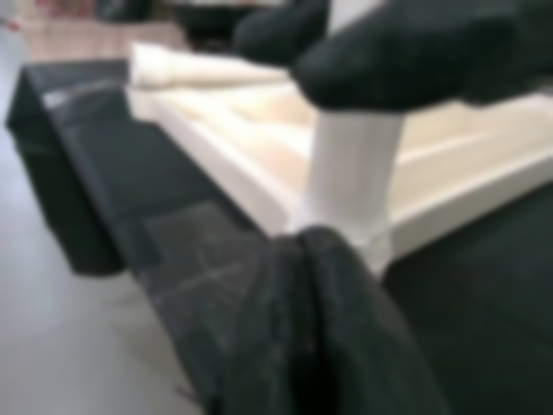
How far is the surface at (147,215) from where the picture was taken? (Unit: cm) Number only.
21.2
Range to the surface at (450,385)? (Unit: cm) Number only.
13.7
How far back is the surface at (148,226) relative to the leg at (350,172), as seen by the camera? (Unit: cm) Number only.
8.4
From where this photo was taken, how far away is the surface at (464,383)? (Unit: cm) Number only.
13.9
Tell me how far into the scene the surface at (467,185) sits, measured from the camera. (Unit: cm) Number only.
20.0
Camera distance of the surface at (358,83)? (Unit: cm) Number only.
7.4
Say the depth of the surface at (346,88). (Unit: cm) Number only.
7.5
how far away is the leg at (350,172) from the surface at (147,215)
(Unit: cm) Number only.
14.0
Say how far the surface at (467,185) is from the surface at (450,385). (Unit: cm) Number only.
11.0
